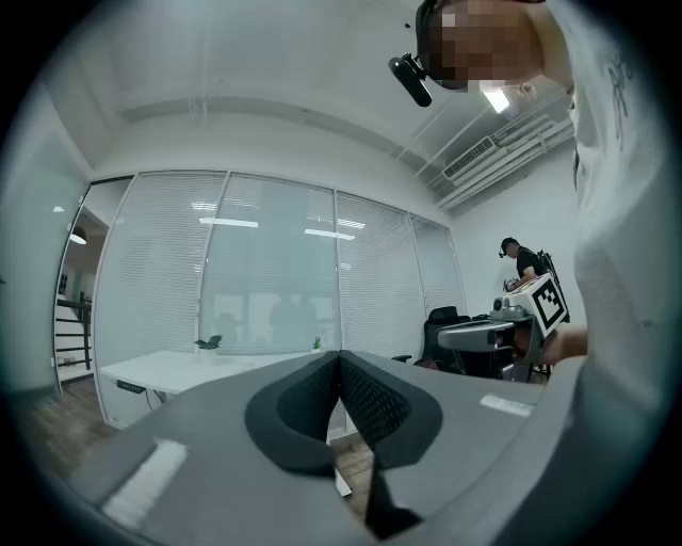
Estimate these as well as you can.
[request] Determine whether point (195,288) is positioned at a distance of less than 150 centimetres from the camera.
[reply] yes
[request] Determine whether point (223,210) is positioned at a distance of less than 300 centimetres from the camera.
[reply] yes
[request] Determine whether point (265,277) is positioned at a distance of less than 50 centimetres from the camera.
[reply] no
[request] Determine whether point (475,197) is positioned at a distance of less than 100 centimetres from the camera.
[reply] no
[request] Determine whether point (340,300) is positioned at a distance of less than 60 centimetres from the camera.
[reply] no
